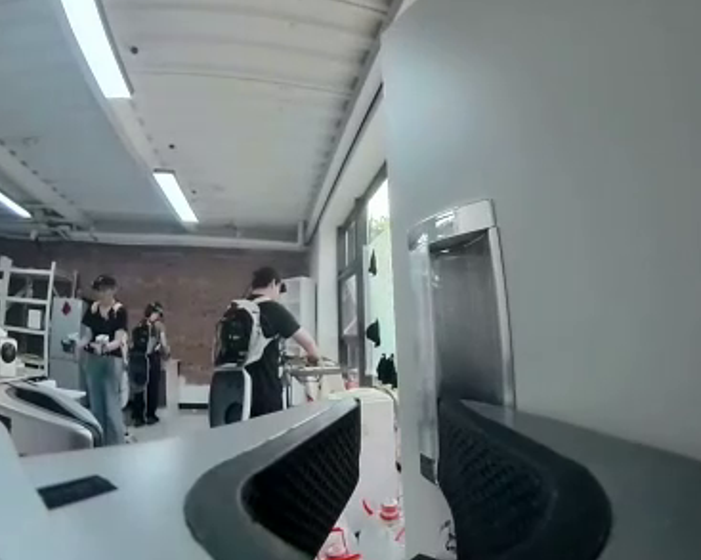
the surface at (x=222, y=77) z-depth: 1.7 metres
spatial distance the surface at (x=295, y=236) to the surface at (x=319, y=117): 2.4 metres
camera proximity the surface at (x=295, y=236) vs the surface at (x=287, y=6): the surface at (x=287, y=6)
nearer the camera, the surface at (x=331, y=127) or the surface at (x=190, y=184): the surface at (x=331, y=127)
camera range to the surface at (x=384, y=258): 2.4 metres
